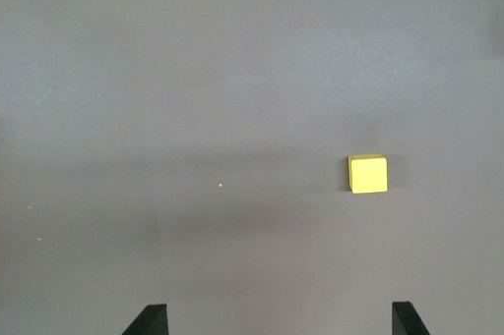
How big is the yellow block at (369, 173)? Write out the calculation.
True size ≈ 5.6 cm
Opposite edges: (347, 175), (387, 173)
Size in pixels = sqrt((387 - 347)^2 + (175 - 173)^2) = 40 px
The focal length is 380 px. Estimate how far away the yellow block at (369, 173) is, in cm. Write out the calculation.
Distance from the camera = focal length * true size / size in pixels = 380 * 5.6 / 40 = 53.2 cm
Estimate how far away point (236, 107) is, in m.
0.575
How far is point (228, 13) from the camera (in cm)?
55.0
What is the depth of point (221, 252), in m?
0.618
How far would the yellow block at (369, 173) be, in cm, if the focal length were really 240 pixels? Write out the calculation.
Distance from the camera = focal length * true size / size in pixels = 240 * 5.6 / 40 = 33.6 cm
